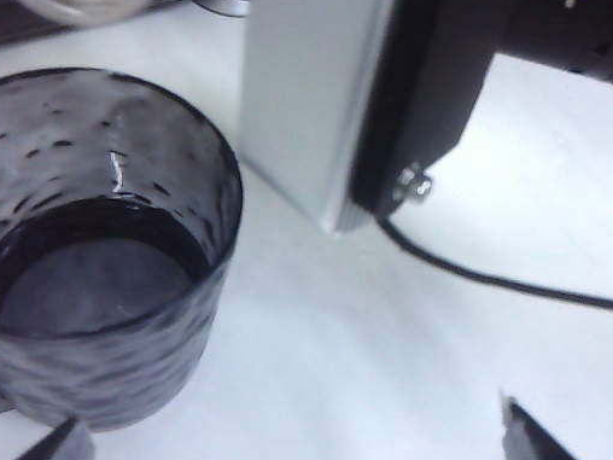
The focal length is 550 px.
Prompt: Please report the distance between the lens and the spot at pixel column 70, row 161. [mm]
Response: around 177 millimetres

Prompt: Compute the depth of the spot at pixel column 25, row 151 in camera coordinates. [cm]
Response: around 16.5 centimetres

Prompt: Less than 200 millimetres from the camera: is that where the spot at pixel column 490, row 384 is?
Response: no

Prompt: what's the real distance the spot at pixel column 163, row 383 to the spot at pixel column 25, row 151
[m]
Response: around 0.080 metres

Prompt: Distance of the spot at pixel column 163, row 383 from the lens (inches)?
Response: around 6.9 inches

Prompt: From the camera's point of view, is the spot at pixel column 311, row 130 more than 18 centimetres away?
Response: no

